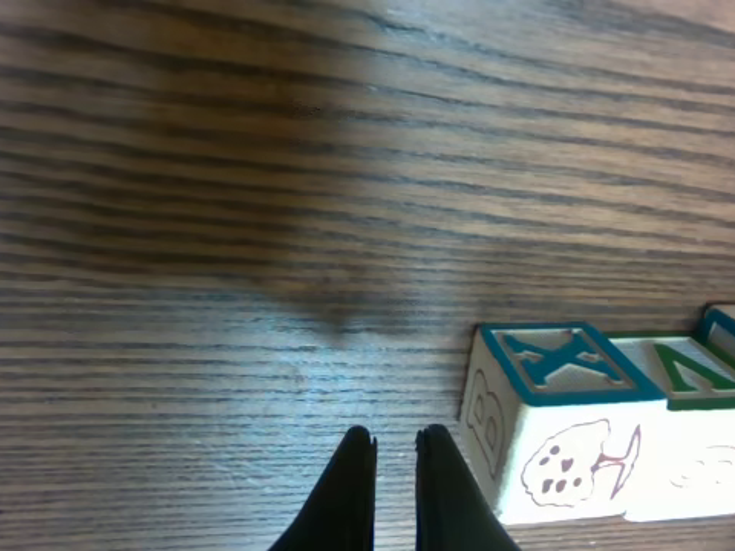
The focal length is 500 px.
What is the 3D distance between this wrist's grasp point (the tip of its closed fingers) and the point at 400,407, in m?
0.026

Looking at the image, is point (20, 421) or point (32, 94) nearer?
point (32, 94)

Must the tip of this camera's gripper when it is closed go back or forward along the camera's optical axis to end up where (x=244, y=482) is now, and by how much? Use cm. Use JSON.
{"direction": "forward", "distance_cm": 3.0}

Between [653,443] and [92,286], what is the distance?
114mm

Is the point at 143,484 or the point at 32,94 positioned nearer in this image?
the point at 32,94

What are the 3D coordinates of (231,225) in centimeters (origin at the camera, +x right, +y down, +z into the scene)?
(-2.6, -1.0, 9.8)

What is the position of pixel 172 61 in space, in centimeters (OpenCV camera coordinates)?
(-3.3, -3.6, 8.5)

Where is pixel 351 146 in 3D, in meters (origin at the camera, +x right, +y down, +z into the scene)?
(-0.003, -0.024, 0.094)

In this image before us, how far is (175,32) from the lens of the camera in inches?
3.27

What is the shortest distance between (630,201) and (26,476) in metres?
0.149

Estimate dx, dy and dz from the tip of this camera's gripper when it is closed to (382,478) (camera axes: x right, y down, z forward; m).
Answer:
(0.000, 0.019, 0.035)

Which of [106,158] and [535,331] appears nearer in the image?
[106,158]

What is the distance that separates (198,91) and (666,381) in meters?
0.109

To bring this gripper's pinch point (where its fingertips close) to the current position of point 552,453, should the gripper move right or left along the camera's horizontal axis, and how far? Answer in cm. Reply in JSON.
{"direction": "right", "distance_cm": 3.2}

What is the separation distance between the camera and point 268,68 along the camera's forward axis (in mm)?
87

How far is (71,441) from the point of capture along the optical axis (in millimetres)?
114

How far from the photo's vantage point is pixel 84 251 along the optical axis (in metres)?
0.096

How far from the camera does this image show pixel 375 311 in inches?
4.30

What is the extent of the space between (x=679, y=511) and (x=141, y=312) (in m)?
0.121

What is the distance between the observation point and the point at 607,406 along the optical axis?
90 mm

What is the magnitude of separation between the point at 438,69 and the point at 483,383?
0.212 ft

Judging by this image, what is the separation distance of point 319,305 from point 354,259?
13 mm

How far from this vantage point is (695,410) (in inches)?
3.65

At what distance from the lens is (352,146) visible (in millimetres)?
94

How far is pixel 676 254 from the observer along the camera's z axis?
11.2 cm
